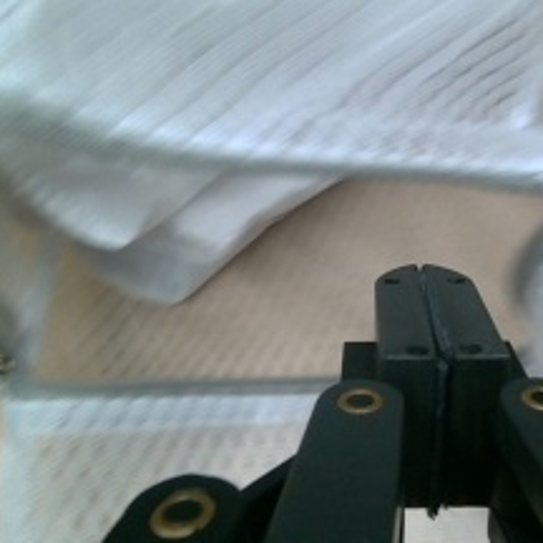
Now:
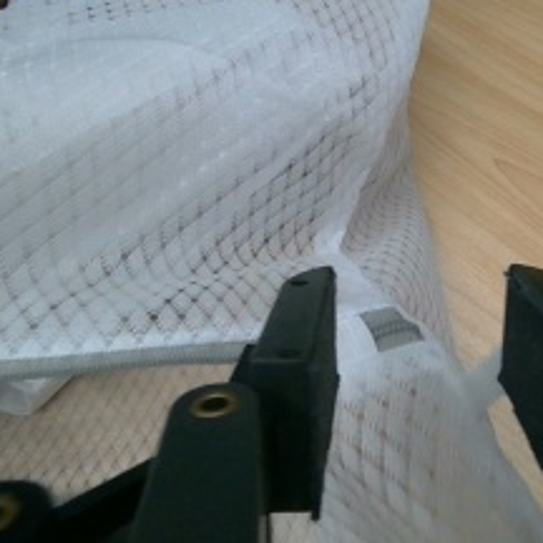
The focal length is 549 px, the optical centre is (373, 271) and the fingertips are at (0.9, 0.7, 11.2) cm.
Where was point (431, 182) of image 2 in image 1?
out of view
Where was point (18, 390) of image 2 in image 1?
[180, 262]
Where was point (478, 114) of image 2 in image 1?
out of view
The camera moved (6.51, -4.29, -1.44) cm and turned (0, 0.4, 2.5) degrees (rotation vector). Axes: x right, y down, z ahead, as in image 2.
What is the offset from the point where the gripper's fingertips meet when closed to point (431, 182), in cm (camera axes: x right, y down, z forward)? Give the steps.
Same point in image 1: out of view, so can't triangulate
Estimated depth ≈ 27.3 cm
Right of the camera = (x − centre x) × depth ÷ focal length = (431 − 373) × 27.3 ÷ 549 = 2.9 cm
Down from the camera = (y − centre y) × depth ÷ focal length = (182 − 271) × 27.3 ÷ 549 = -4.4 cm
Offset = (right, down, depth) − fingertips = (2.9, -4.4, 27.3) − (0.9, 0.7, 11.2) = (2.0, -5.1, 16.1) cm
If I closed now, would that point be between the fingertips? no
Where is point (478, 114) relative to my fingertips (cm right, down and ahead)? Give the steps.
Same point in image 1: out of view, so can't triangulate
Estimated depth ≈ 29.5 cm
Right of the camera = (x − centre x) × depth ÷ focal length = (478 − 373) × 29.5 ÷ 549 = 5.6 cm
Down from the camera = (y − centre y) × depth ÷ focal length = (114 − 271) × 29.5 ÷ 549 = -8.4 cm
Offset = (right, down, depth) − fingertips = (5.6, -8.4, 29.5) − (0.9, 0.7, 11.2) = (4.7, -9.1, 18.3) cm
If I closed now, would that point be between the fingertips? no
